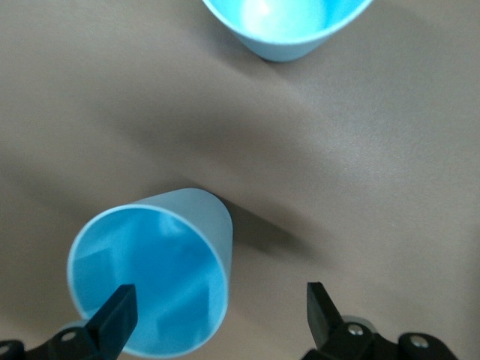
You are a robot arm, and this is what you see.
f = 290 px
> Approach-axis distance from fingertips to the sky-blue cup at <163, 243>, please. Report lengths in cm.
Roughly 4.9cm.
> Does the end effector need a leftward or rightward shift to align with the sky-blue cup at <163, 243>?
Left.
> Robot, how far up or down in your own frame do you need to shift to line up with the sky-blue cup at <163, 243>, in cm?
Up by 0.9cm.
